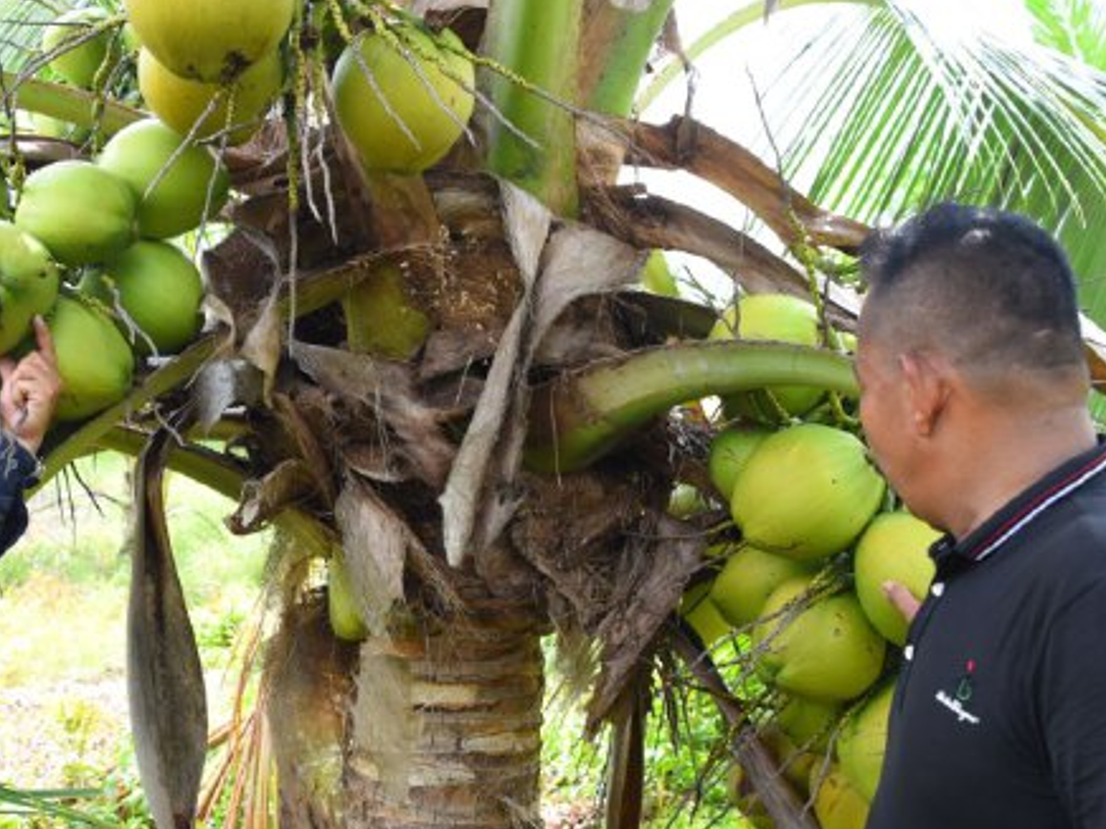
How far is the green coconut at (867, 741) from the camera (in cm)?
197.5
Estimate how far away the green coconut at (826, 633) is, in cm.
195.3
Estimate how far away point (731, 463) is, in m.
2.064
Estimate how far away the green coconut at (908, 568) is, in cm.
190.2
